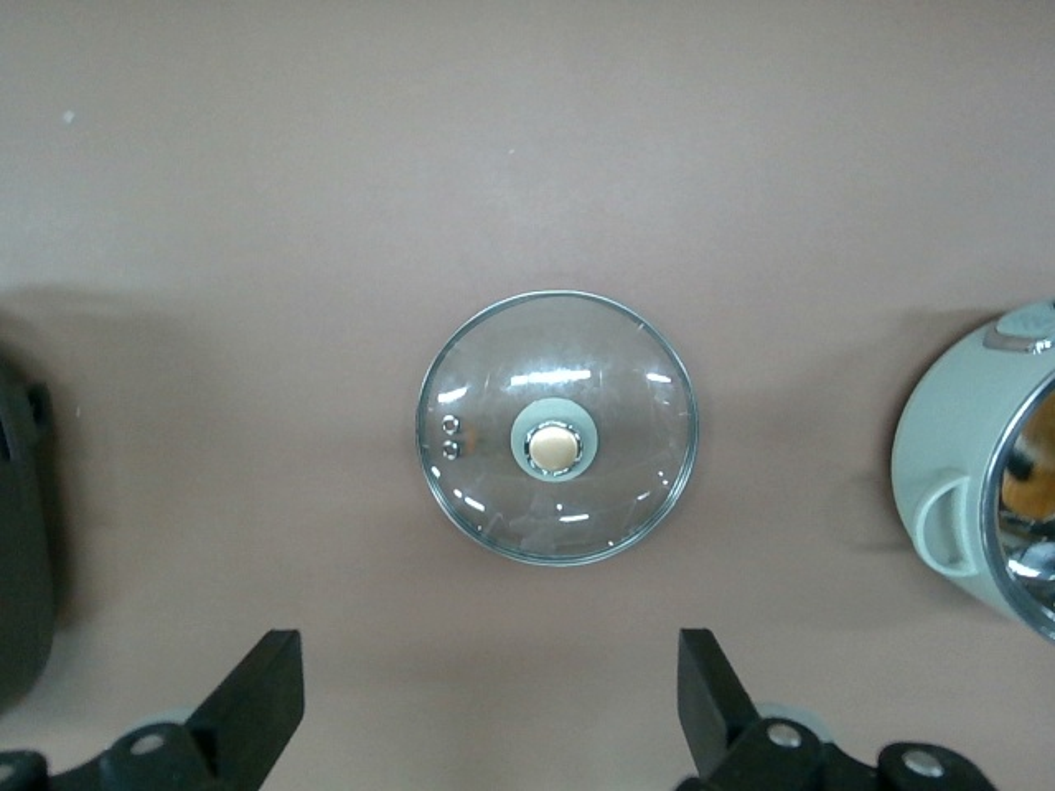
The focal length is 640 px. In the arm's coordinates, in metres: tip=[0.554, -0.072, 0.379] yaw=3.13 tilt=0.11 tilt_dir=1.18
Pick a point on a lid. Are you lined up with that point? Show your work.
Lid: at (557, 402)
Going straight down, the gripper lands at: (539, 389)
Gap right in the image ~ 0.016 m
Gap up in the image ~ -0.009 m
Image right, in the arm's axes = (cos(yaw), sin(yaw)) = (cos(3.13), sin(3.13)) = (-1.000, 0.012)
Image up, in the arm's axes = (-sin(yaw), cos(yaw)) = (-0.012, -1.000)
Move = gap right * image right + gap up * image up = 0.016 * (-1.000, 0.012) + (-0.009) * (-0.012, -1.000) = (-0.016, 0.009) m
New position = tip + move = (0.554, -0.072) + (-0.016, 0.009) = (0.538, -0.063) m
Distance to move = sqrt((-0.016)**2 + 0.009**2) = 0.018 m
Lined up (within 0.02 m)? 0.018 < 0.02, so yes
